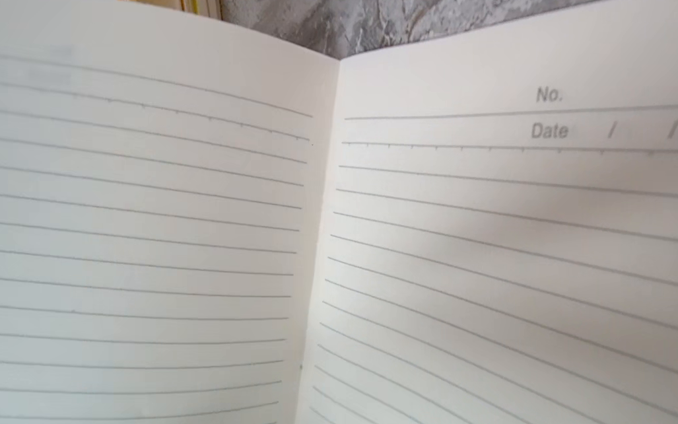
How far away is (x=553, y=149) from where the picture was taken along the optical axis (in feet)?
0.344

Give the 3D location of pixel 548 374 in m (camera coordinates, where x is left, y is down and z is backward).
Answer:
(-0.052, 0.038, -0.101)

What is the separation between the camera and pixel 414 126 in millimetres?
147

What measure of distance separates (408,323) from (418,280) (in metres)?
0.014

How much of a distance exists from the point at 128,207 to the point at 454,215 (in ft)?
0.335

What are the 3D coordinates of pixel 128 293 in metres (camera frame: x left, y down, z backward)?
(0.066, 0.026, -0.154)

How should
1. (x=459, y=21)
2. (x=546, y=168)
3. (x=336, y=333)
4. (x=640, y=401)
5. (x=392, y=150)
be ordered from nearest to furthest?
(x=640, y=401) → (x=546, y=168) → (x=459, y=21) → (x=392, y=150) → (x=336, y=333)

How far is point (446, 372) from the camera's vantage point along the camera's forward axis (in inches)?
5.04

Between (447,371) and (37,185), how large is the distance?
132mm

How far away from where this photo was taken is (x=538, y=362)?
104 mm

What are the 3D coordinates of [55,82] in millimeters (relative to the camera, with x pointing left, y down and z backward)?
(80, -34, -148)

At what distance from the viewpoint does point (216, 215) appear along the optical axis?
163mm

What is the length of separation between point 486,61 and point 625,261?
6.4 cm

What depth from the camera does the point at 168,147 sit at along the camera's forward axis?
156 mm

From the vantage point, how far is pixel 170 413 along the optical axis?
16.0 centimetres

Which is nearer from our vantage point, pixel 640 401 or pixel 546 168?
pixel 640 401

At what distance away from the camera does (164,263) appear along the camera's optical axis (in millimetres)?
157

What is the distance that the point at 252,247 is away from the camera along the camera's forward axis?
169 mm

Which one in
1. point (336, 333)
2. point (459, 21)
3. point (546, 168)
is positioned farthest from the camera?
point (336, 333)

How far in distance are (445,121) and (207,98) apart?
0.079 m

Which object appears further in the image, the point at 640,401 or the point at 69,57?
the point at 69,57

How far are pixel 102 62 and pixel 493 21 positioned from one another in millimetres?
115
